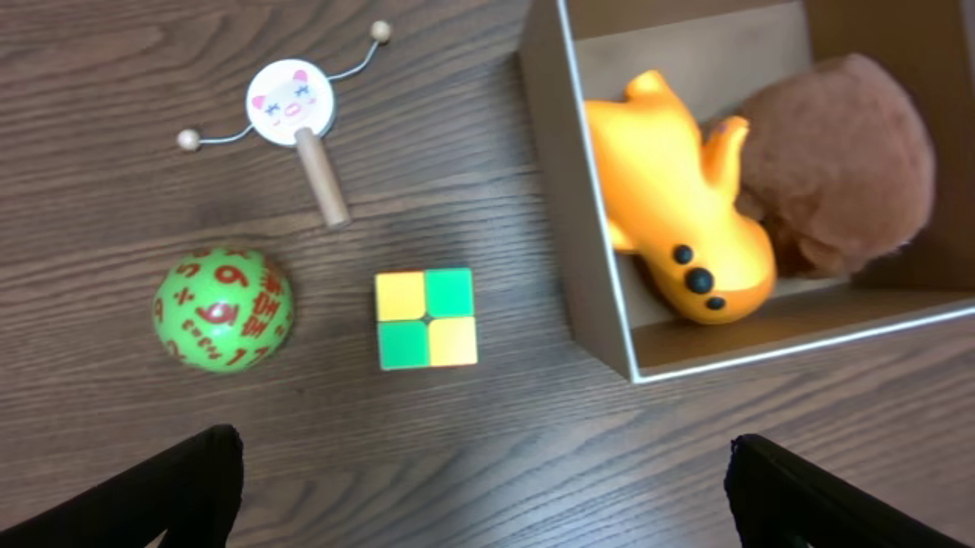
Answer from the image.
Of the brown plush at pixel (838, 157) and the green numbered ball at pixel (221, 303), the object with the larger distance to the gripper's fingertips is the brown plush.
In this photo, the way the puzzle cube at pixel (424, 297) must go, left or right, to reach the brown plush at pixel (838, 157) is right.
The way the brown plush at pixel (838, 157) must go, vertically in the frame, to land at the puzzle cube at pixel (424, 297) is down.
